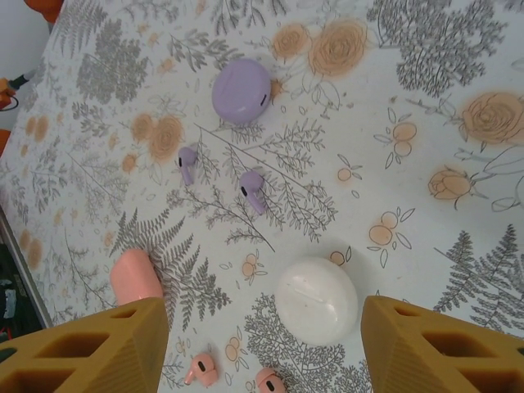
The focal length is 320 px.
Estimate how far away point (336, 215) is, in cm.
20.1
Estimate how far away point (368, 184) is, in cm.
19.3
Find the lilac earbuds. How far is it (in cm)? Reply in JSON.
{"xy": [252, 190], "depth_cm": 23.0}
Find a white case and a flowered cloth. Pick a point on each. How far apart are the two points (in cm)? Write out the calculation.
White case: pixel (315, 300), depth: about 17.9 cm
Flowered cloth: pixel (458, 205), depth: about 16.6 cm
Difference across the image: about 9.0 cm
Depth difference = 17.9 - 16.6 = 1.3 cm
Straight-line distance = sqrt(difference across the image^2 + depth difference^2) = sqrt(9.0^2 + 1.3^2) = 9.1 cm
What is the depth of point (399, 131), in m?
0.19
